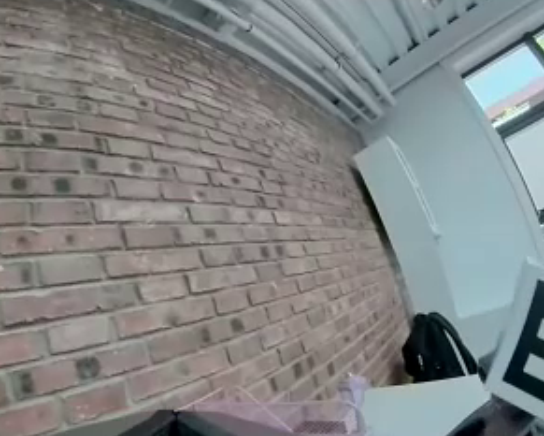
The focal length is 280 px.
How far is point <374, 324> from where the picture was taken?
roughly 4.2 feet
What's the z-distance of point <247, 45> from the camera?
roughly 5.4 feet
Out of point <380, 236> and point <49, 188>, which one is the farther away?
point <380, 236>
Find the distance between point <42, 225> and the camera.
roughly 1.3 feet
Which has the lower depth value, point <4, 238> or point <384, 131>?
point <4, 238>
Q: distance between point <380, 236> and point <247, 45>?
roughly 4.7 feet
